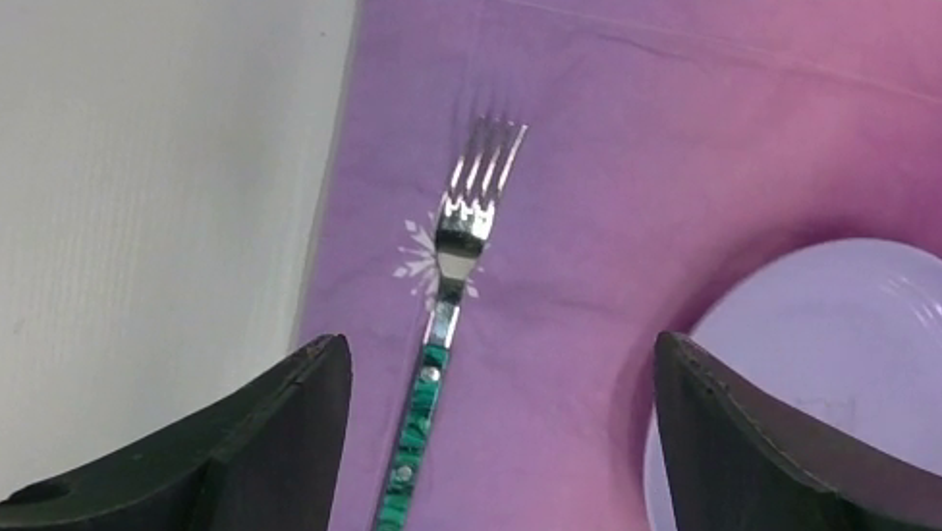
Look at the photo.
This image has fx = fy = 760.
**Question:** Estimate the distance between the camera and the purple-pink placemat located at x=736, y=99. (in inches)
**Answer:** around 13.4 in

**Question:** Should the end effector go left or right so it's aligned with the purple-pink placemat?
**Answer:** right

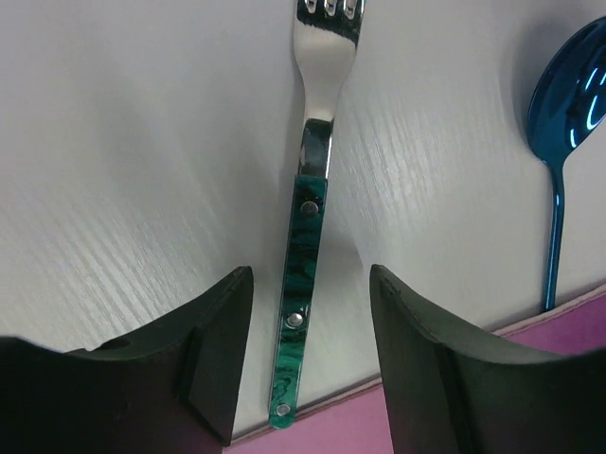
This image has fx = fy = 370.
**Question:** Estimate the distance between the camera and the purple-pink placemat located at x=350, y=425. (in inches)
**Answer:** around 6.8 in

**Question:** Should the end effector go left or right so it's aligned with the purple-pink placemat located at x=350, y=425?
**Answer:** right

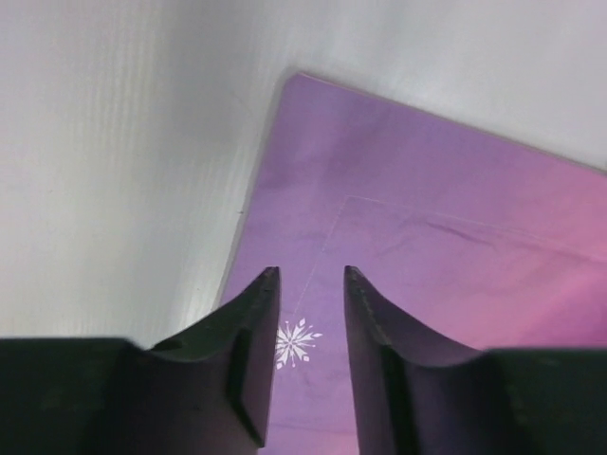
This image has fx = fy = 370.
**Question:** Estimate the distance between the camera and the purple-pink placemat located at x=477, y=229. (in inches)
**Answer:** around 8.5 in

**Question:** Should the end effector go left or right so it's aligned with the purple-pink placemat?
**Answer:** right

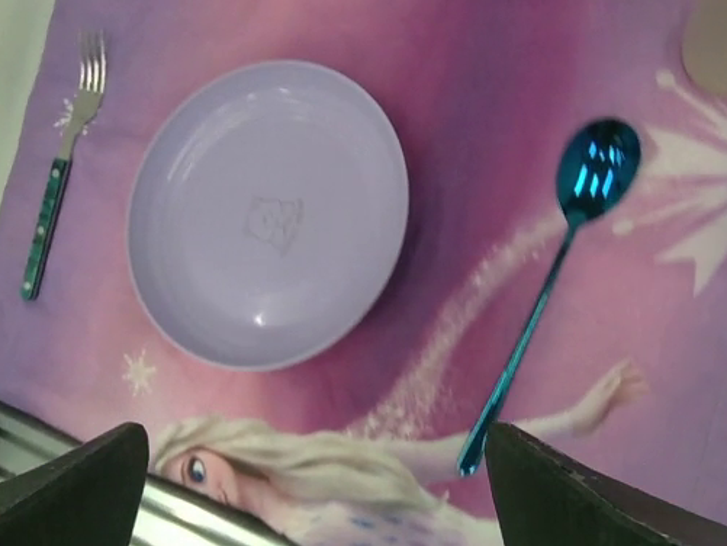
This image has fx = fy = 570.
**Question:** Estimate the distance between the camera and the spoon. (in inches)
**Answer:** around 11.7 in

**Question:** Should the end effector go left or right so it's aligned with the spoon?
**Answer:** right

